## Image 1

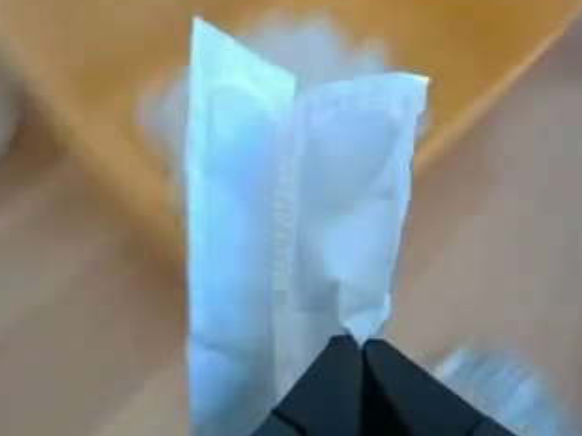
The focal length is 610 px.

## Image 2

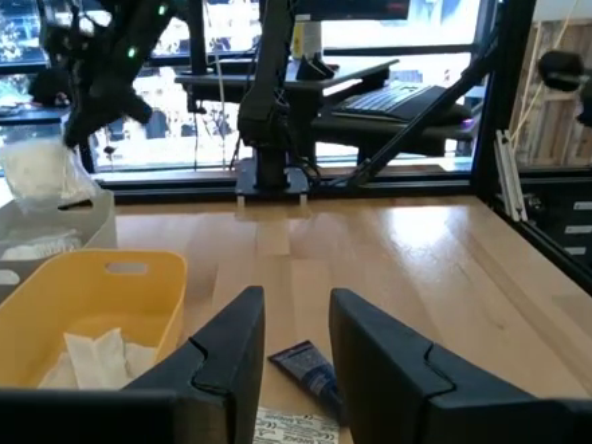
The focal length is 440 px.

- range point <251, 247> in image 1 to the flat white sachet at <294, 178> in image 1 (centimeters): 1.5
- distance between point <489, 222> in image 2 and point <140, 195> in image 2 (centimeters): 57.2
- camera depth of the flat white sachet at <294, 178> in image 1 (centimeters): 11.1
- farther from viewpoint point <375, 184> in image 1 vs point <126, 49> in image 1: point <126, 49> in image 1
